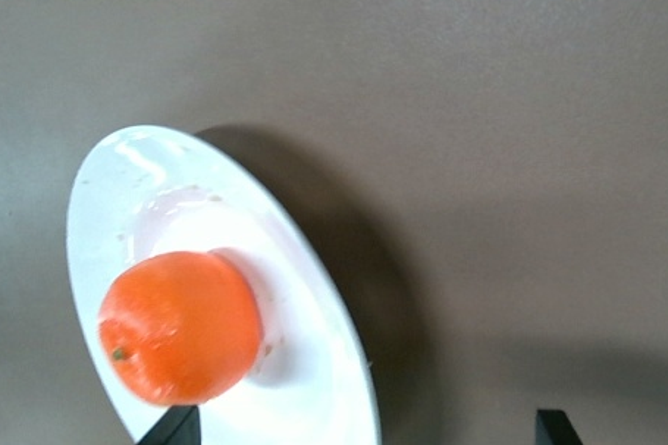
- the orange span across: 0.070 m.
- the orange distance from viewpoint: 0.249 m.
